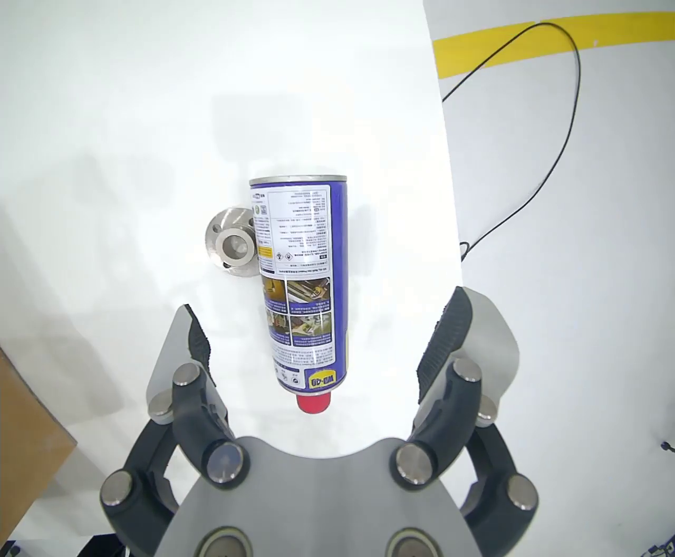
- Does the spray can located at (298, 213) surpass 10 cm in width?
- No.
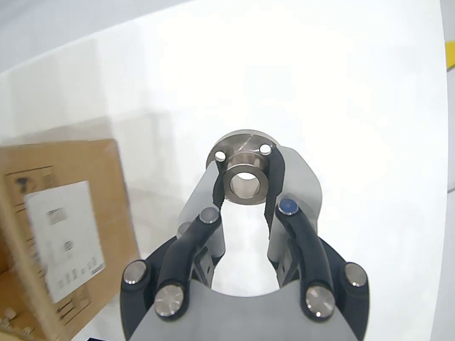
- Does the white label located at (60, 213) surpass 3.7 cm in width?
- Yes.
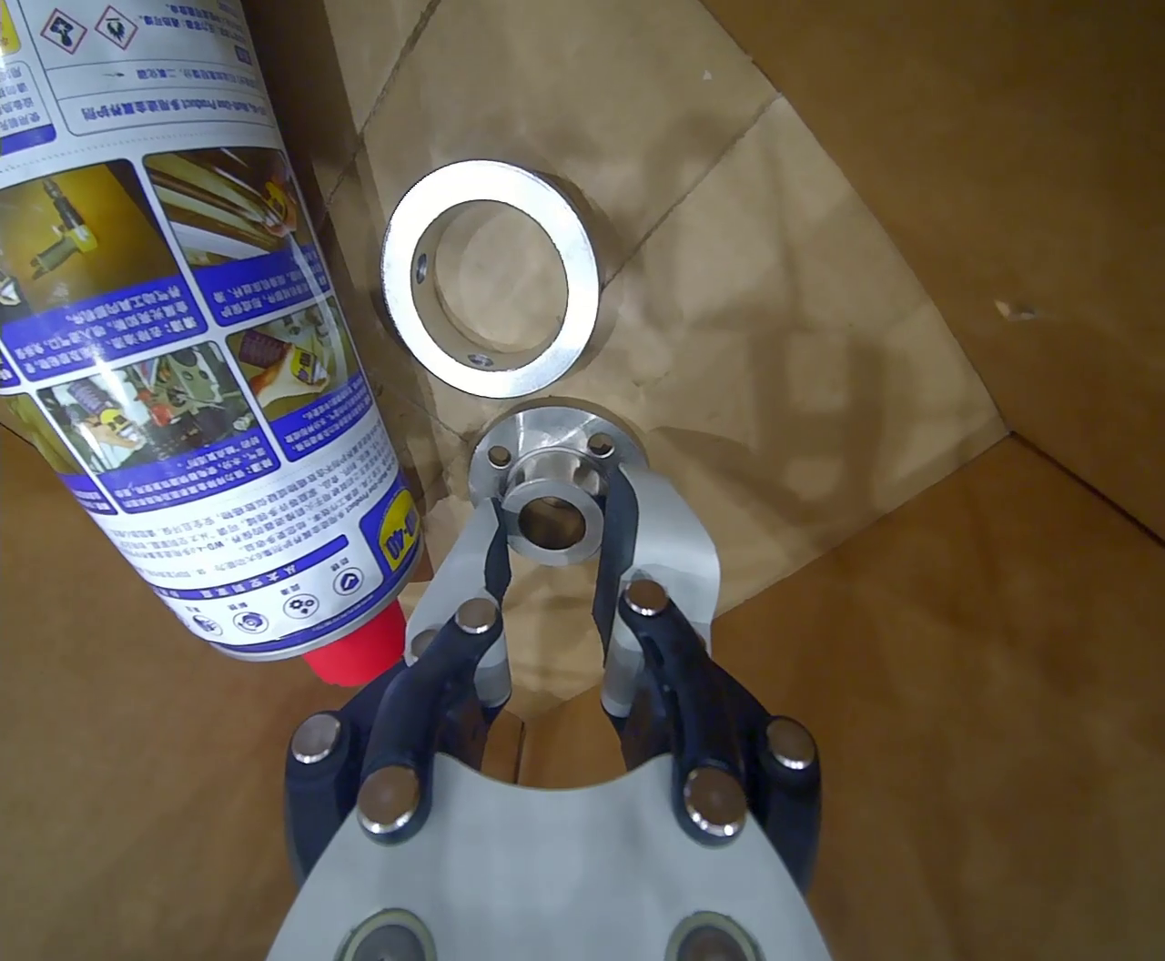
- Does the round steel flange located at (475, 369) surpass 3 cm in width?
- Yes.
